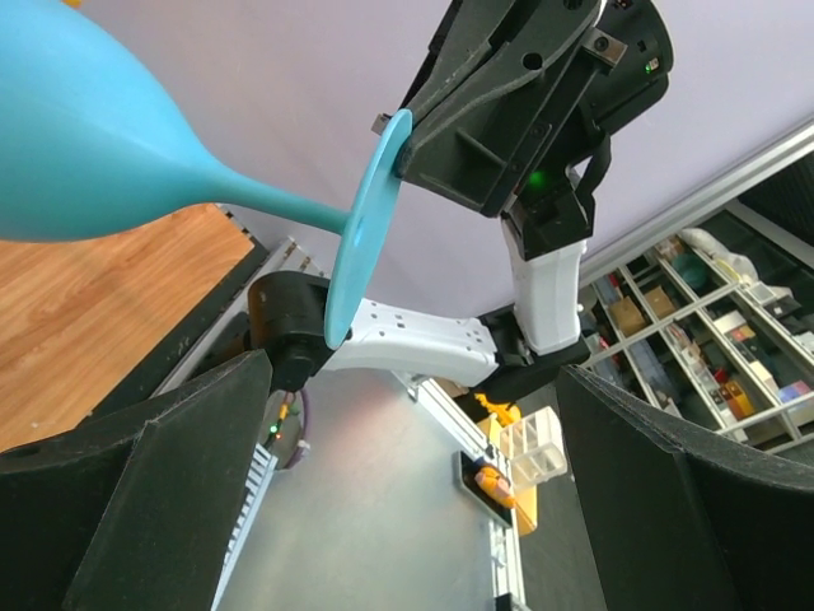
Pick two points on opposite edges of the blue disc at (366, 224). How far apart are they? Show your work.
Actual size ≈ 7.5 cm
Opposite edges: (327, 344), (405, 109)
Size in the image = √((405 - 327)² + (344 - 109)²) = 248 px
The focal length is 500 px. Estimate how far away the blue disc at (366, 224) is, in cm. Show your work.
Depth = focal length · actual size / size in the image = 500 · 7.5 / 248 = 15.1 cm
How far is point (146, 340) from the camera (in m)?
0.438
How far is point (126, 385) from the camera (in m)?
0.403
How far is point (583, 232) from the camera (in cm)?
35.5
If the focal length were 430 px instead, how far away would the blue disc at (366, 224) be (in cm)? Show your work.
Depth = focal length · actual size / size in the image = 430 · 7.5 / 248 = 13.0 cm
